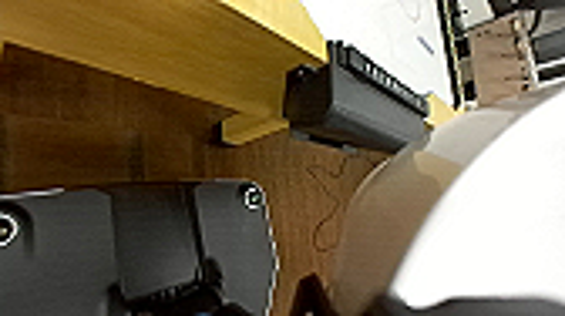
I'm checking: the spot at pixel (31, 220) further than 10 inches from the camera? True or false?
true

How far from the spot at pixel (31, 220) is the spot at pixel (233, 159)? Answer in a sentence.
The straight-line distance between the spot at pixel (233, 159) and the spot at pixel (31, 220) is 27.9 inches.

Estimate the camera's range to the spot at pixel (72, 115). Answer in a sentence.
The distance from the camera to the spot at pixel (72, 115) is 31.9 inches.

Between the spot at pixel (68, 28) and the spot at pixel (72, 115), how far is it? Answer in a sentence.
The real-world distance between the spot at pixel (72, 115) and the spot at pixel (68, 28) is approximately 28.7 inches.

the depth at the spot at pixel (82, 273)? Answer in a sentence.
The camera sees the spot at pixel (82, 273) at a depth of 21.1 inches.

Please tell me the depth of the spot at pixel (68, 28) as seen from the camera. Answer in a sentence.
Relative to the camera, the spot at pixel (68, 28) sits at a depth of 8.3 inches.

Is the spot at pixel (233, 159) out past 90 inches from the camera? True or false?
false

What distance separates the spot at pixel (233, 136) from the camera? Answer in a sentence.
The spot at pixel (233, 136) has a depth from the camera of 42.2 inches.

